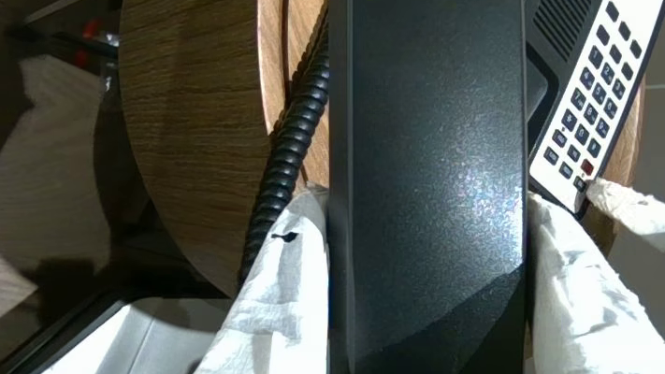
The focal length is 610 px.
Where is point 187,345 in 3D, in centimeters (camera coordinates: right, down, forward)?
(-15.1, 16.8, 64.1)

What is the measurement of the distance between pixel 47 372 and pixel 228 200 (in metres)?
0.361

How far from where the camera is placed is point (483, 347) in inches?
3.57

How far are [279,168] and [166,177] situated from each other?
4.15 inches

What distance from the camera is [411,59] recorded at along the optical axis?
95 mm

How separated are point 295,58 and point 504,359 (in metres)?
0.221

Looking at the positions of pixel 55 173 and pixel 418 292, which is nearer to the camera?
pixel 418 292

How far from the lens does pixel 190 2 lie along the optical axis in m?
0.304

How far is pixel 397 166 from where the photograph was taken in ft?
0.307

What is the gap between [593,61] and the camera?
382mm

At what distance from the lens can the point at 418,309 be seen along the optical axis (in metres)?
0.091

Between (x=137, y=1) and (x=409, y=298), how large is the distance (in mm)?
309

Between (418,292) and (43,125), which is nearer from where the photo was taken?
(418,292)

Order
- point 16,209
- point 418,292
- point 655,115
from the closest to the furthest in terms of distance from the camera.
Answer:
1. point 418,292
2. point 16,209
3. point 655,115

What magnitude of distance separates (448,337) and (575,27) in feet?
1.061

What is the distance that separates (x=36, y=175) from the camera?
0.750 metres

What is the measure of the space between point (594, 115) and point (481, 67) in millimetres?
337

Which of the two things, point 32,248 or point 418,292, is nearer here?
point 418,292

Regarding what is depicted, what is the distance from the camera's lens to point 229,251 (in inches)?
12.76

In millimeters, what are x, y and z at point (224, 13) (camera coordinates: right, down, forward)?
(-47, -76, 280)

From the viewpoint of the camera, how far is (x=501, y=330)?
9.1 cm

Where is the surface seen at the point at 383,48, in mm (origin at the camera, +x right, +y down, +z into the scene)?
(8, -21, 95)

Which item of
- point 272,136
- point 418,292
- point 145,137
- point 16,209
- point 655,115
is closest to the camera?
point 418,292
